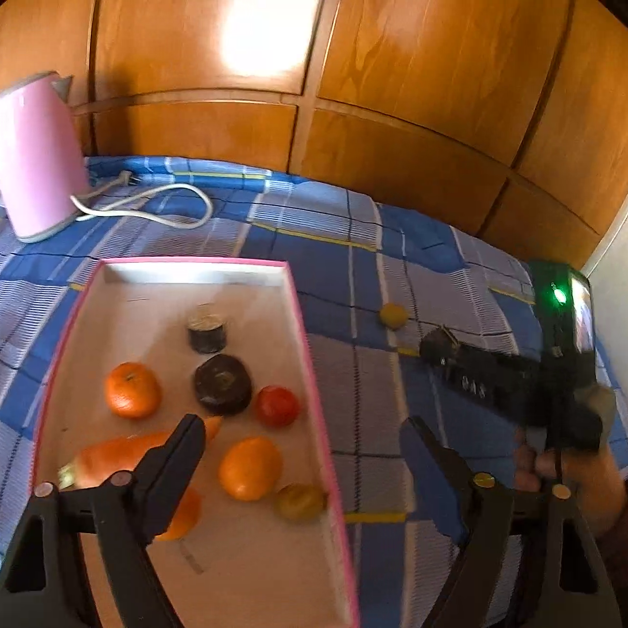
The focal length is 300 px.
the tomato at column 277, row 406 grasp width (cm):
3.0
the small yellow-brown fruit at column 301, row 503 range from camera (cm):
15.3
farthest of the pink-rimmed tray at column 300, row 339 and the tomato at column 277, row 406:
pink-rimmed tray
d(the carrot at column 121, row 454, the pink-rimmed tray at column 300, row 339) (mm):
149
